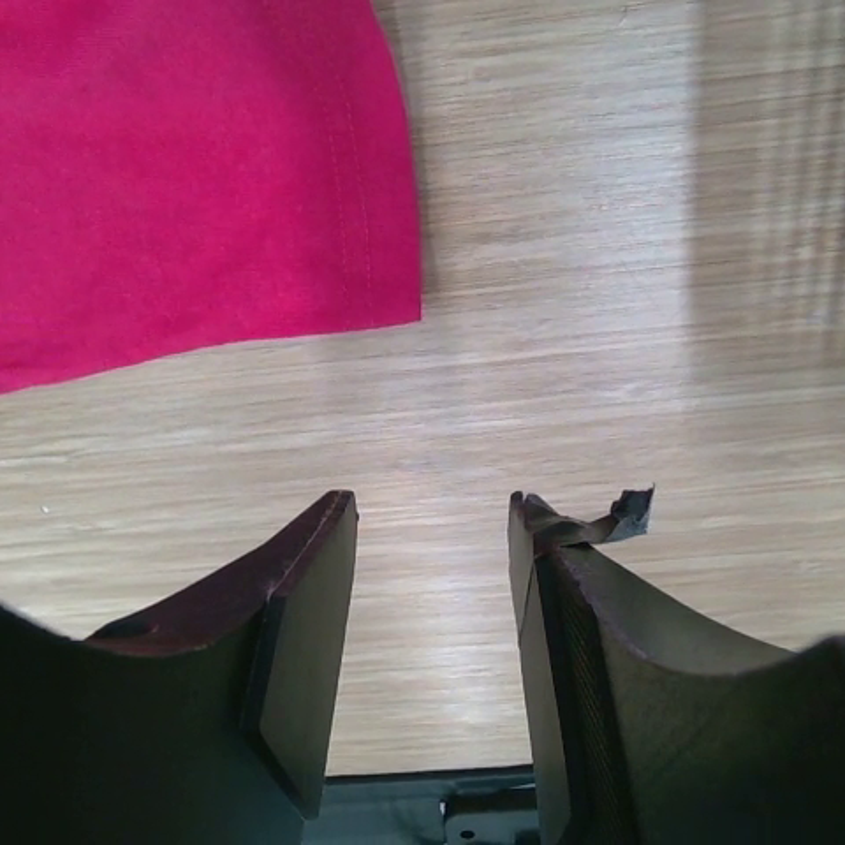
> teleop check: sideways distance from claw to the red cloth at (120, 183) in millimetres?
Something like 81 mm to the left.
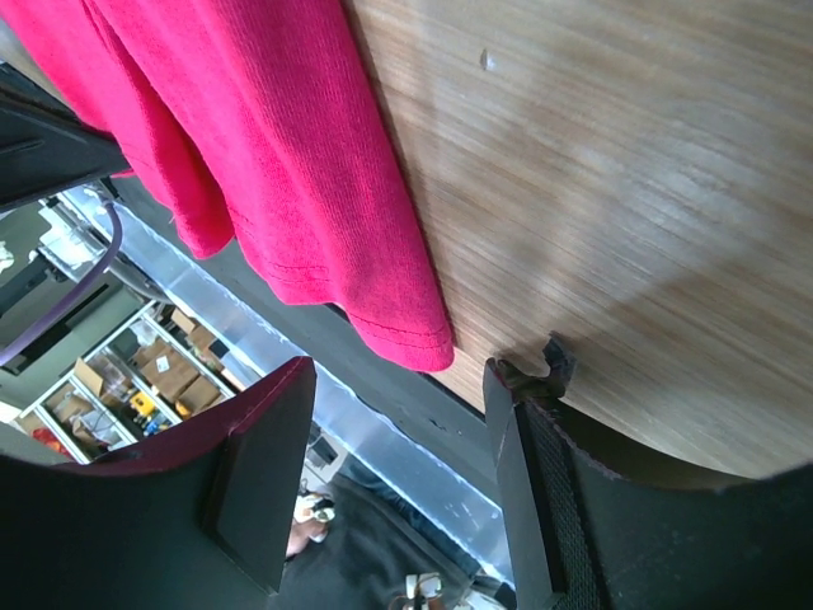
> teleop check: sideways distance from claw to the red cloth at (230, 165) in millimetres?
Something like 54 mm to the left.
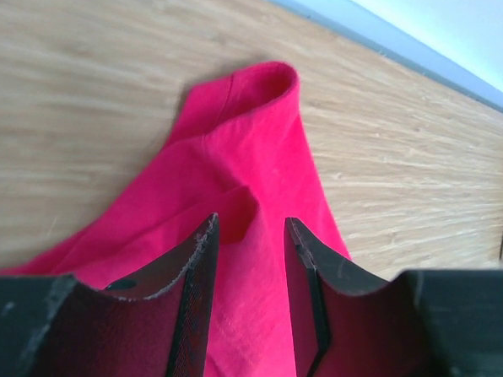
> teleop check: sideways distance from claw to the red cloth at (235, 159) in millimetres?
Something like 10 mm to the left.
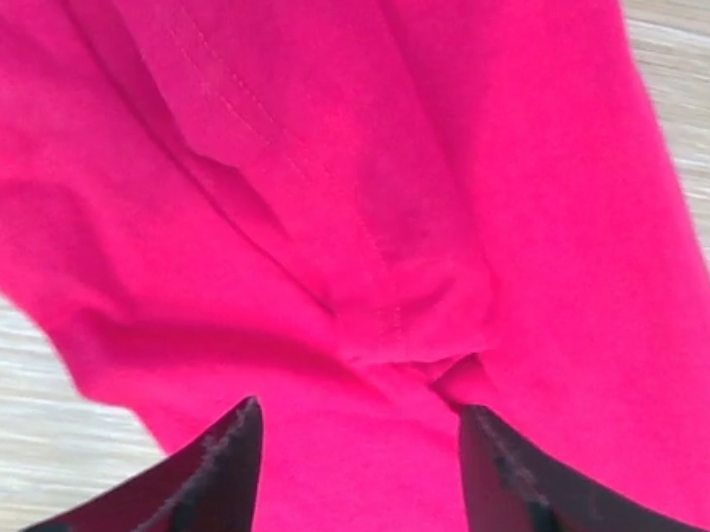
> teleop check: sideways distance from claw to the red cloth at (355, 186) in millimetres?
Something like 4 mm to the left.
